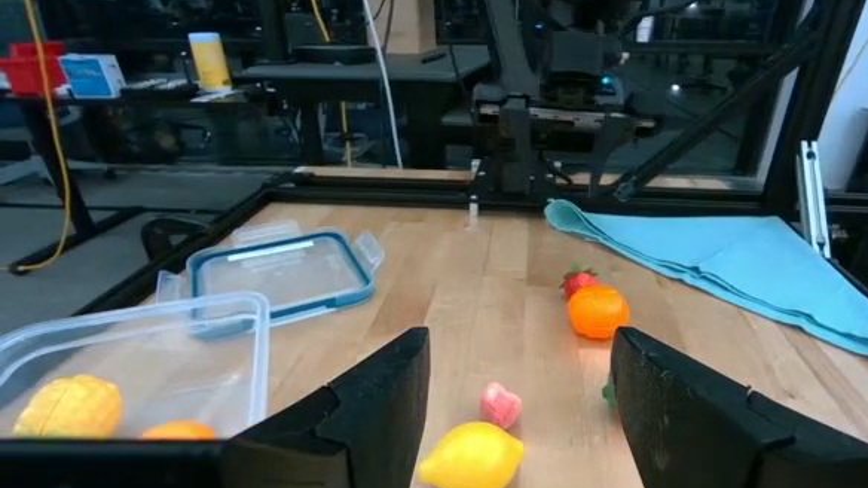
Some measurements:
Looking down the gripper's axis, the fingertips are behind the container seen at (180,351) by 261 millimetres.
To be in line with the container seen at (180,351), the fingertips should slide 266 millimetres to the left.
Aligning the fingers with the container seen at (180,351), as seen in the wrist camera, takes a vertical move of 150 millimetres down.
